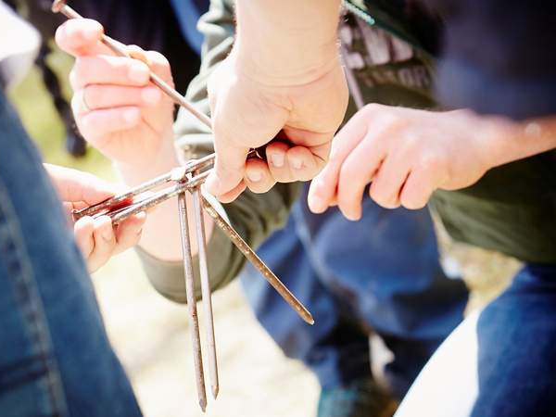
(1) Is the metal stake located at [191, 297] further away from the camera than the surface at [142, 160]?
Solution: no
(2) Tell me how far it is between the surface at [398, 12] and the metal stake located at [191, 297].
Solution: about 30.1 centimetres
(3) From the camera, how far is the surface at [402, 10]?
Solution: about 75.6 centimetres
